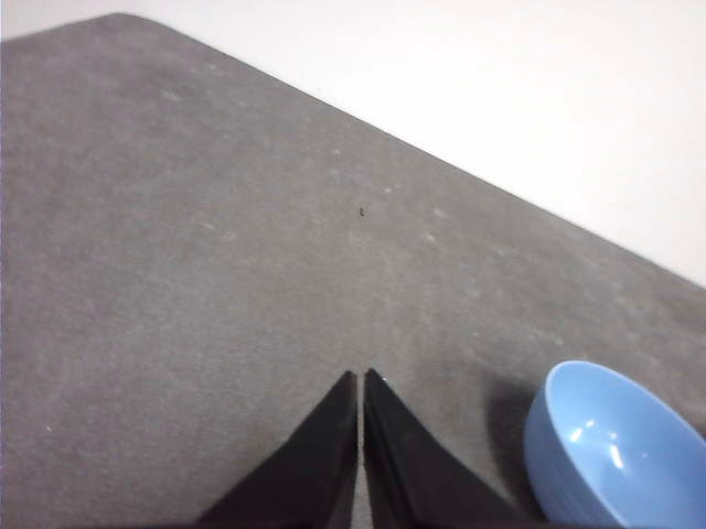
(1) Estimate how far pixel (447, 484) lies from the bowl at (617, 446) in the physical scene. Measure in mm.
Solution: The distance is about 307 mm.
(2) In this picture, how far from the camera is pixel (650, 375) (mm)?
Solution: I'd estimate 483 mm.
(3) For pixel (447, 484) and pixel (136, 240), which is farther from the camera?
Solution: That's pixel (136, 240).
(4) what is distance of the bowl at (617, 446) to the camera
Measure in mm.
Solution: 327 mm or so.
